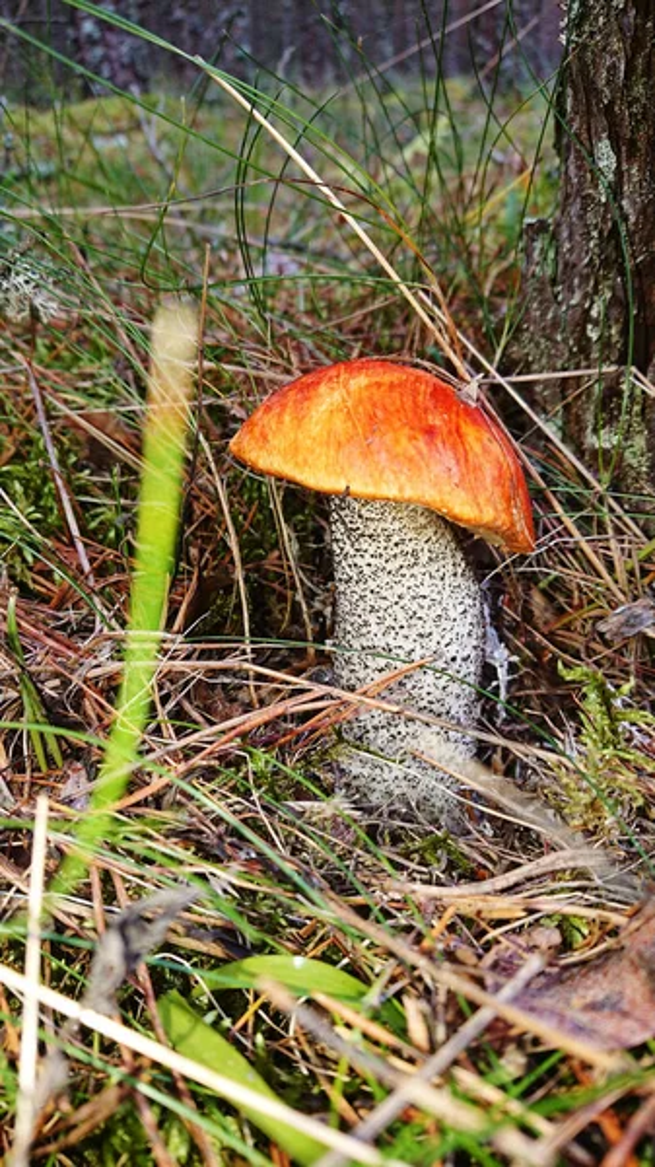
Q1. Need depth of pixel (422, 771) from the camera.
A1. 34.1 centimeters

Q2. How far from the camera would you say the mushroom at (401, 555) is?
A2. 33.2 centimeters

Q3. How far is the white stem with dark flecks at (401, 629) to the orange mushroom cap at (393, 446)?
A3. 6.5 centimeters

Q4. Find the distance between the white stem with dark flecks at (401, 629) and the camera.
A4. 33.7 centimeters

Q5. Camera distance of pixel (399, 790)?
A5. 34.1 centimeters

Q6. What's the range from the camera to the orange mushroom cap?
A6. 29.1 centimeters

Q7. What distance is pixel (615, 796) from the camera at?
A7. 31.8 centimeters

